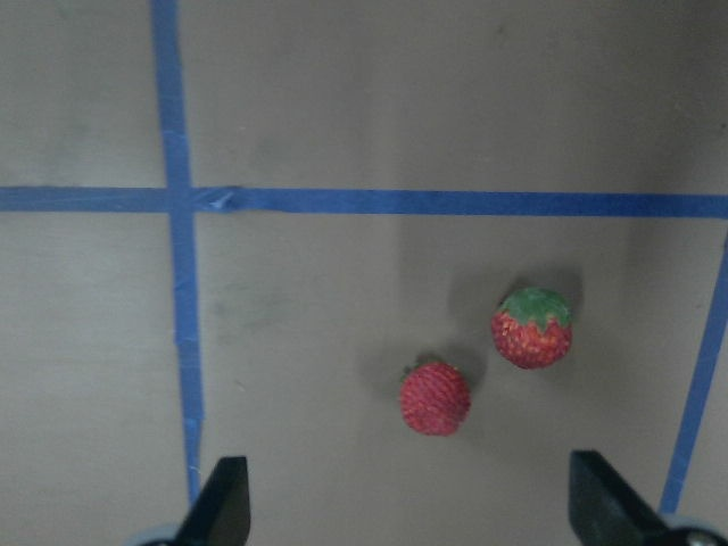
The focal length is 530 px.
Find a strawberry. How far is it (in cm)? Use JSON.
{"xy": [531, 323], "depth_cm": 20.7}
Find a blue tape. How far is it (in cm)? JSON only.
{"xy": [698, 381], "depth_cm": 24.7}
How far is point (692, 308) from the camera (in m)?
0.236
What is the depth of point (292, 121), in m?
0.204
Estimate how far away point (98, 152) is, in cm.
20.4
